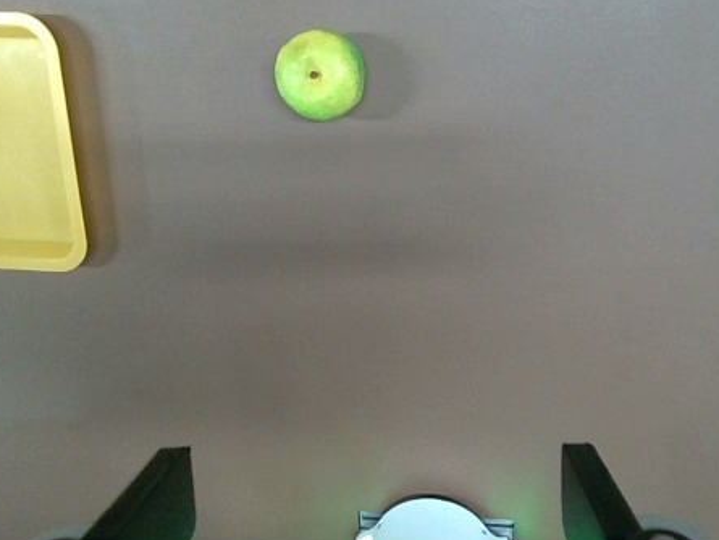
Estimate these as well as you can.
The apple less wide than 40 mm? no
